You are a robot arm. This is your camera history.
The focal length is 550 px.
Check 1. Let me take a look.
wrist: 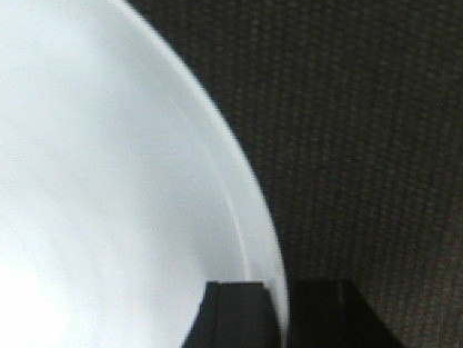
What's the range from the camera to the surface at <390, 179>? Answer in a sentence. I'd say 0.113 metres.
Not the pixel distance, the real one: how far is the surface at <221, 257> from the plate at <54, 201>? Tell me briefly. 0.036 metres
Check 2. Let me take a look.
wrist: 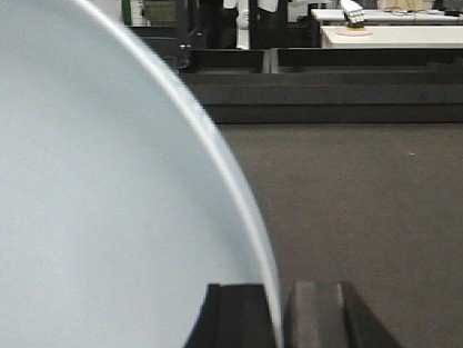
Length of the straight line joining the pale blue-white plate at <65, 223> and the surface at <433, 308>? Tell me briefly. ~0.485 metres
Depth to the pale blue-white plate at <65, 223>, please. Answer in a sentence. It's 0.150 metres away.
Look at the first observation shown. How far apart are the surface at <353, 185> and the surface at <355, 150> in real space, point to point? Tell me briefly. Approximately 0.007 metres.
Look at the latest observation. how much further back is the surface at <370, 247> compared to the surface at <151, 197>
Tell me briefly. Around 0.523 metres deeper.
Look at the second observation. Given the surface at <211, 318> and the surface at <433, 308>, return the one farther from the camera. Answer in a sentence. The surface at <433, 308> is more distant.
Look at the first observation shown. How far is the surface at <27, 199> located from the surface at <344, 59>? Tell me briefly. Approximately 0.071 metres.
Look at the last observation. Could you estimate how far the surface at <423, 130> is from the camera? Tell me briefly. 1.071 metres.
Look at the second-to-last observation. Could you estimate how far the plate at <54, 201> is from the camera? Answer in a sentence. I'd say 0.117 metres.
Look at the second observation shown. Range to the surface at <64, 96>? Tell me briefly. Roughly 0.143 metres from the viewpoint.
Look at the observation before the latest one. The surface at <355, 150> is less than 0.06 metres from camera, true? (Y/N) N
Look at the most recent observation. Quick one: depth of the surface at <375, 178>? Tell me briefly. Depth: 0.859 metres.
